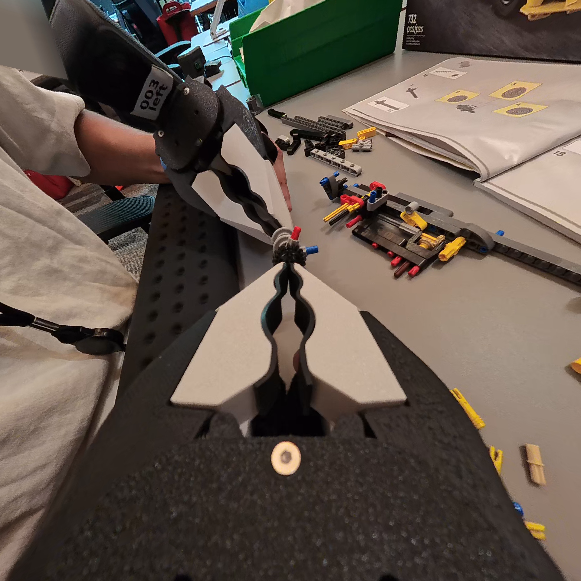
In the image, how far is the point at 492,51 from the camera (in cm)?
34.4

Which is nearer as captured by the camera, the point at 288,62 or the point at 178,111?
the point at 178,111

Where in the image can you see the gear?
(287, 255)

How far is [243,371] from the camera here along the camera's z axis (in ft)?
0.236

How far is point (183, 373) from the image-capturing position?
7.1 centimetres

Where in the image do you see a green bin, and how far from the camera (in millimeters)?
(314, 47), 415 millimeters

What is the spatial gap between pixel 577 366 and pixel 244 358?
0.176 metres

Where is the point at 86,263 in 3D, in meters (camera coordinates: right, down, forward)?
(-0.210, -0.028, 0.252)

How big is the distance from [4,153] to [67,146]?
82 mm

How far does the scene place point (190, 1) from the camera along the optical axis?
359.5 centimetres

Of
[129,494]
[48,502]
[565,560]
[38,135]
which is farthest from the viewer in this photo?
[38,135]

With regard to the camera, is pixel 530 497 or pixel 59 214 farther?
pixel 59 214

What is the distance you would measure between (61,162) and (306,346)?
426mm

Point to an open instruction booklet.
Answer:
(471, 126)

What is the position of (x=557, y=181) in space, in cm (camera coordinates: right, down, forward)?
(21.5, -8.8, 19.6)

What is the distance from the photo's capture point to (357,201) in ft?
0.703

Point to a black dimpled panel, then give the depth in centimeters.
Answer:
(179, 251), 25.1 centimeters

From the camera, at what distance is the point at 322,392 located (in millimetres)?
68

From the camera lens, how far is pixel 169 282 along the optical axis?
0.747 feet

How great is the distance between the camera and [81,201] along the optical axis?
90.81 inches

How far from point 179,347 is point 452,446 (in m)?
0.079
